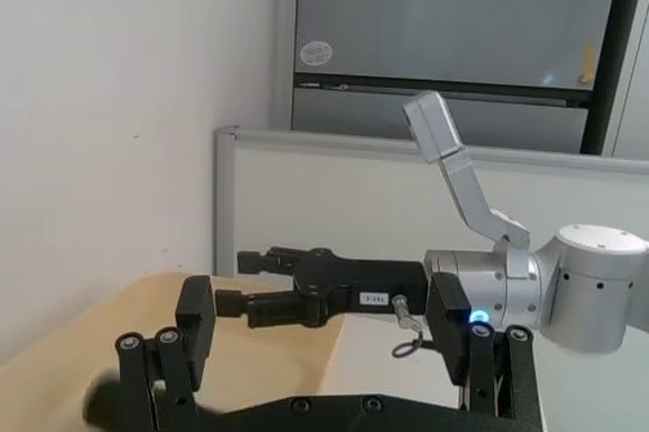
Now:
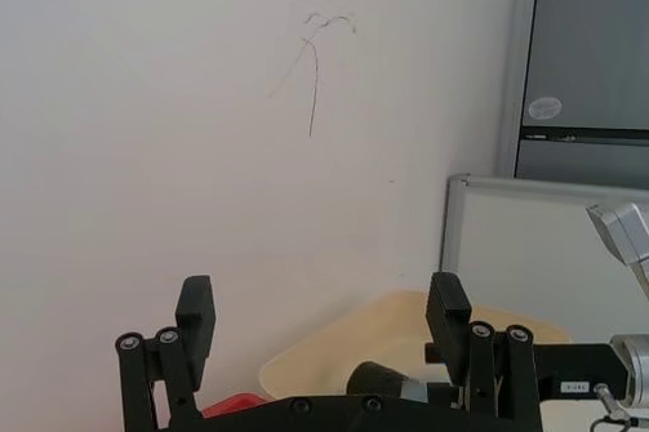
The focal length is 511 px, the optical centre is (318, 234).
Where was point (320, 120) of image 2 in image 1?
out of view
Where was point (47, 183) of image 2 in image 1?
out of view
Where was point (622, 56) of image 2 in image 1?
[389, 0]
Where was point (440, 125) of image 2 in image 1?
[198, 67]
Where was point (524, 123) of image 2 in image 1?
[297, 69]
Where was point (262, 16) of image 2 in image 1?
out of view
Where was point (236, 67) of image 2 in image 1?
out of view
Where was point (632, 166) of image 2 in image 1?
[403, 117]
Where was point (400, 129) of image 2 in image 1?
[141, 69]
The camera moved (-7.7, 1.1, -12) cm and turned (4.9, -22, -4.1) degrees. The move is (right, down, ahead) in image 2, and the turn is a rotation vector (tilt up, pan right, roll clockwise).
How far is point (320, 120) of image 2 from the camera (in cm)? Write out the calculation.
In image 1: out of view, so can't triangulate
Depth by eye ≈ 59.9 cm
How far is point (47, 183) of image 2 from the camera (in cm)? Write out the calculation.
In image 1: out of view, so can't triangulate
Depth by eye ≈ 36.8 cm
